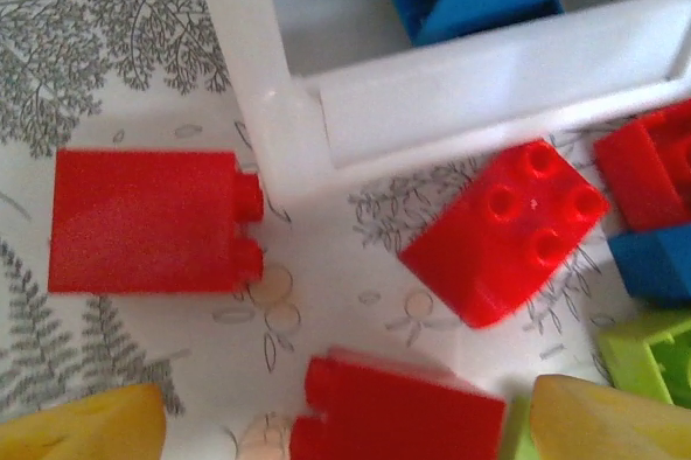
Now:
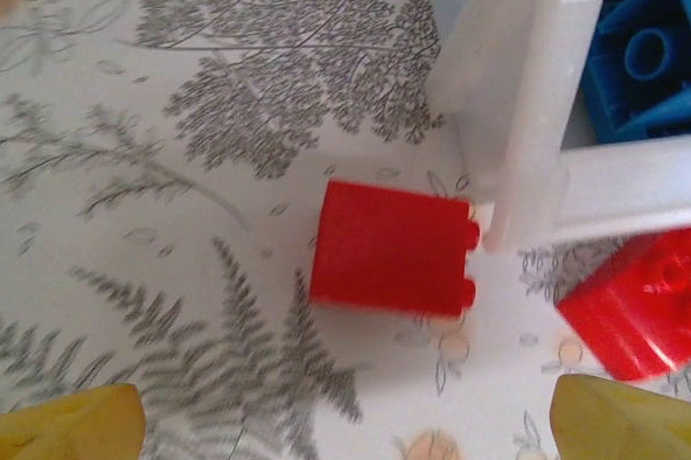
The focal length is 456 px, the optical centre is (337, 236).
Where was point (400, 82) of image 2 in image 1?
[194, 20]
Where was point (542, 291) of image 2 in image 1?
[381, 240]
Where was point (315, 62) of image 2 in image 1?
[89, 10]
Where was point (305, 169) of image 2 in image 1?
[89, 140]
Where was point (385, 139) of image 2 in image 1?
[182, 91]
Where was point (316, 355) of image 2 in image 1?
[124, 349]
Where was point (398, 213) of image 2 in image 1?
[146, 177]
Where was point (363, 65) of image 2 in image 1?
[148, 7]
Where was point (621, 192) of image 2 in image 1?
[409, 114]
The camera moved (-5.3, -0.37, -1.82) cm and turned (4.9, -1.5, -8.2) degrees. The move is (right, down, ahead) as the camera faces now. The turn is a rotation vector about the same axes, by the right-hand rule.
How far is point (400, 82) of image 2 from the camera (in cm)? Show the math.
Same point in image 1: (194, 20)
Lens distortion: small
Without the rotation = (194, 20) rotated by (-4.9, 1.5, 8.2) degrees = (240, 51)
Shift in x = 240 - 400 = -160 px
Pixels from centre = 240 - 337 = -97 px
Depth = (focal length × move right - pixels from centre × move ahead) / shift = (456 × (-5.3) - (-97) × (-1.82)) / (-160) = (-2416.8 - 176.54) / (-160) = -2593.34 / (-160) = 16.2 cm
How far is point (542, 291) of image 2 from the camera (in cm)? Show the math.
Same point in image 1: (381, 240)
Lens distortion: small
Without the rotation = (381, 240) rotated by (-4.9, 1.5, 8.2) degrees = (389, 286)
Shift in x = 389 - 542 = -153 px
Pixels from centre = 389 - 337 = 52 px
Depth = (focal length × move right - pixels from centre × move ahead) / shift = (456 × (-5.3) - 52 × (-1.82)) / (-153) = (-2416.8 - (-94.64)) / (-153) = -2322.16 / (-153) = 15.2 cm
